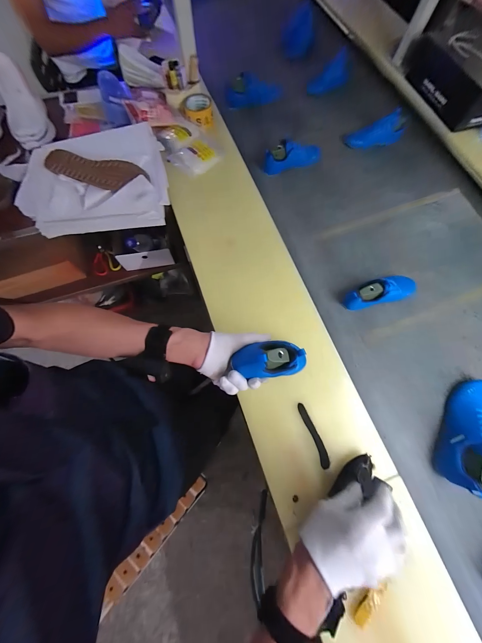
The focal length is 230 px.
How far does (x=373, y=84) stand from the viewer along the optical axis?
0.942 meters

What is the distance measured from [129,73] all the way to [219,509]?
5.852 feet

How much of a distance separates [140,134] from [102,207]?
29.1cm

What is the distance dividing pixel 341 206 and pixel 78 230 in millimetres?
818

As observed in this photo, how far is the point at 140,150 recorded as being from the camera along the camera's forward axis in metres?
0.731

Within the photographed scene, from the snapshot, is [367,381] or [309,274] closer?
[367,381]

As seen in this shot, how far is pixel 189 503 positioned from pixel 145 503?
0.215m

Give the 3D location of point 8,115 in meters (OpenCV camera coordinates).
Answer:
(-0.802, -0.712, 0.798)

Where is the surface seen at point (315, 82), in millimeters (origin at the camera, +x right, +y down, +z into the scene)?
(295, -940, 911)

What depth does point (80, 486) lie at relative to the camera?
0.887ft

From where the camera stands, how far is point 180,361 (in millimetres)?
403

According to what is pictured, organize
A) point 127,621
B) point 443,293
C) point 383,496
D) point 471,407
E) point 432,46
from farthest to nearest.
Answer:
point 127,621
point 432,46
point 443,293
point 471,407
point 383,496

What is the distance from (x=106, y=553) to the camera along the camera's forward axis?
0.283 m

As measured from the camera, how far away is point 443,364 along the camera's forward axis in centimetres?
60.8

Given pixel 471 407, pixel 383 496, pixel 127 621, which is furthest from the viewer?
pixel 127 621

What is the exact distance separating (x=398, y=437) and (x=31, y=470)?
699 mm

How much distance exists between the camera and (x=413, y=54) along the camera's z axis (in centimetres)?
90.1

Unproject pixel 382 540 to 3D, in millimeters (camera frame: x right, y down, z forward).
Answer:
(176, 272, 287)

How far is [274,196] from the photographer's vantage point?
75.7 cm

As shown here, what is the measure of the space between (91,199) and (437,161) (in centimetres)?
118.0

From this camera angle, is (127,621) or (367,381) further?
(127,621)

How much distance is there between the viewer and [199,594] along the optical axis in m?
0.979

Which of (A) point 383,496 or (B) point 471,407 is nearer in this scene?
(A) point 383,496
